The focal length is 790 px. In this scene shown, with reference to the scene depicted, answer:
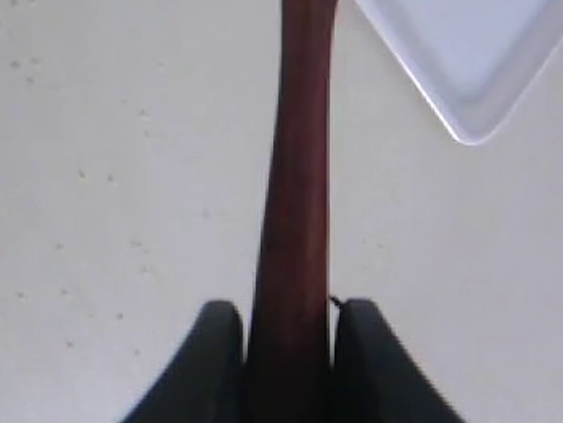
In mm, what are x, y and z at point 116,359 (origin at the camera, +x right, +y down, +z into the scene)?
(-69, 61, 338)

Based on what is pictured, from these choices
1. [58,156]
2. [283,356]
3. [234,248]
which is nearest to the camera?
[283,356]

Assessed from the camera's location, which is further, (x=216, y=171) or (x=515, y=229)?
(x=515, y=229)

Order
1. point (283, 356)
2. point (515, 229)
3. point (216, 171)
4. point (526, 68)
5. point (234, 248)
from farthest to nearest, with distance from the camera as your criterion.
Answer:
point (515, 229) > point (526, 68) > point (234, 248) > point (216, 171) > point (283, 356)

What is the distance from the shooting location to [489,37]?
1.365ft

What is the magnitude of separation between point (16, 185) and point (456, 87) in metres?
0.236

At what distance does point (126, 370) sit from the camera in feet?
1.130

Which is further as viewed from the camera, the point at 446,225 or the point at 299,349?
the point at 446,225

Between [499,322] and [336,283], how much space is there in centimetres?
19.7

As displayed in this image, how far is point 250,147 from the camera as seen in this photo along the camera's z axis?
0.336 meters

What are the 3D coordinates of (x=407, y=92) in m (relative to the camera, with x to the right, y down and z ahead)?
(0.063, -0.059, 0.391)

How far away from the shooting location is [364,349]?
10.0 centimetres

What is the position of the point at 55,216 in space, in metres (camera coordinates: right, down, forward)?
(-0.081, 0.002, 0.288)

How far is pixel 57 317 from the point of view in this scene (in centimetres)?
30.8

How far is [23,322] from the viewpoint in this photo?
0.981ft

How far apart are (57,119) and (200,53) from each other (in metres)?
0.060

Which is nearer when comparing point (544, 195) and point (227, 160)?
point (227, 160)

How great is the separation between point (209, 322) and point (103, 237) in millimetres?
206

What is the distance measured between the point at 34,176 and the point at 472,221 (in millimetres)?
289

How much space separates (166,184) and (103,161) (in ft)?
0.103

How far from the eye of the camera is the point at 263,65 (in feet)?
1.055

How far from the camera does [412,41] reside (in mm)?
372

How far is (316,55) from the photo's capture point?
114 mm
